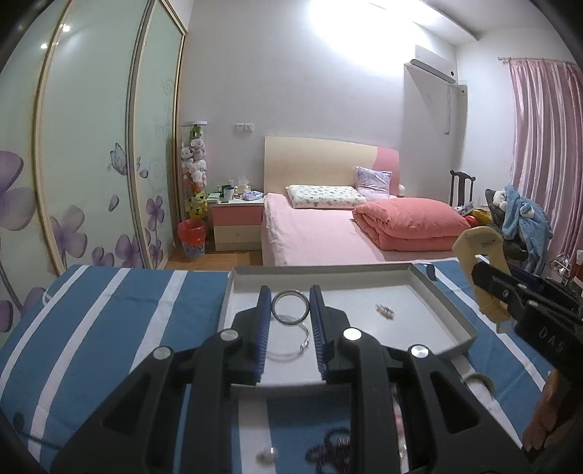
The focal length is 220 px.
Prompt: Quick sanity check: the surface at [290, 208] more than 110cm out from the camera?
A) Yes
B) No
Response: A

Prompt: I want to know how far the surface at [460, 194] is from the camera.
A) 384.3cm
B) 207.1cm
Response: B

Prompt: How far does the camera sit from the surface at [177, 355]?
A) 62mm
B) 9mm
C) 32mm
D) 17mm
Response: A

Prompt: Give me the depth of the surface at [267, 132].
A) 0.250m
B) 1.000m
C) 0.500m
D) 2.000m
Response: D

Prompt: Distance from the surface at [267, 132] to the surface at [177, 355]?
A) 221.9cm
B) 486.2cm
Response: A

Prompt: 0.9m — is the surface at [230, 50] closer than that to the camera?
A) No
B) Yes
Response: A

